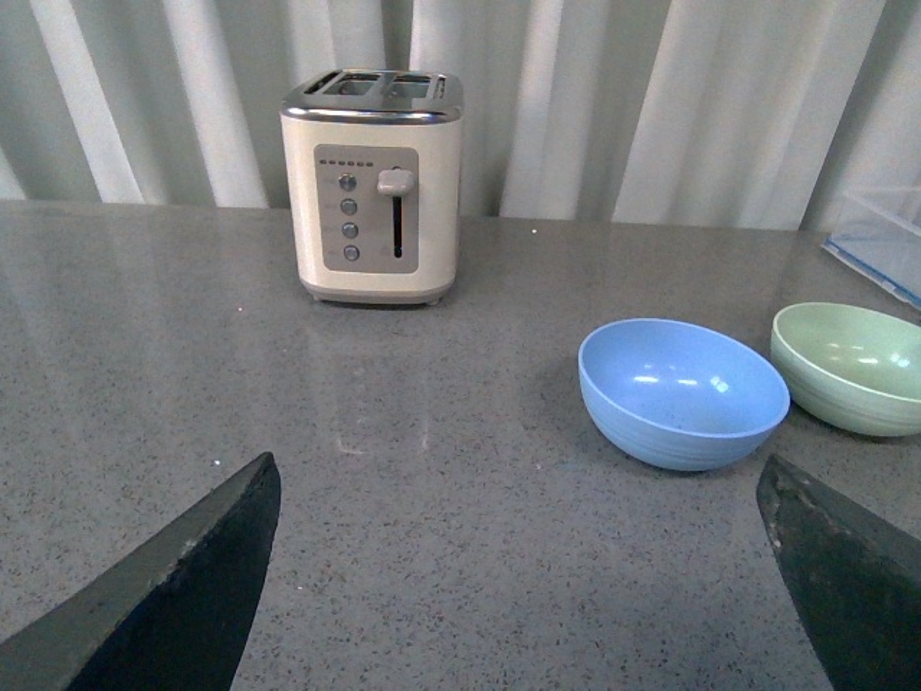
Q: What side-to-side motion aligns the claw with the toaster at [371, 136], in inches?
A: left: 3.0
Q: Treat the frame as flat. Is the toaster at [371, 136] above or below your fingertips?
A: above
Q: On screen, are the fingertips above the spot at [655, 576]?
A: yes
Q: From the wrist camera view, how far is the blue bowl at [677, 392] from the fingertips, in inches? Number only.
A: 14.1
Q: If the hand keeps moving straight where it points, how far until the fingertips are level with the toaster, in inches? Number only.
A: 15.5
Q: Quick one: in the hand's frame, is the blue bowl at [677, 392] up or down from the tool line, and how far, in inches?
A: down: 6.6
